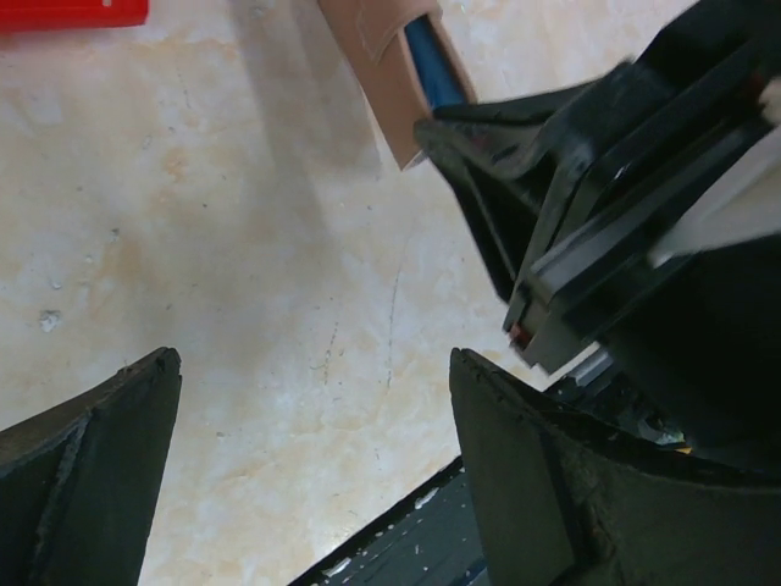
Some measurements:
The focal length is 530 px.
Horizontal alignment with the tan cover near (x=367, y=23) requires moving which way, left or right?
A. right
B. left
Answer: A
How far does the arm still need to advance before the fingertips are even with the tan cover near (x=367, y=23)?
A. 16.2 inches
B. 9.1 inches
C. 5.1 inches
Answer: C
